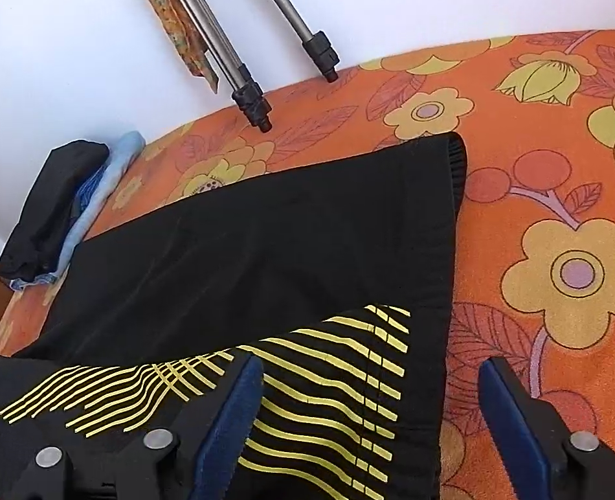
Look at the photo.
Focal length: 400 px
Q1. how far behind point [456, 122], depth-wise, is point [162, 166]?
A1. 0.233 m

Q2. how far behind point [193, 354], depth-wise, is point [533, 21]?
A2. 0.061 m

Q3. how far behind point [425, 109], depth-wise, is point [291, 122]?
A3. 0.088 m

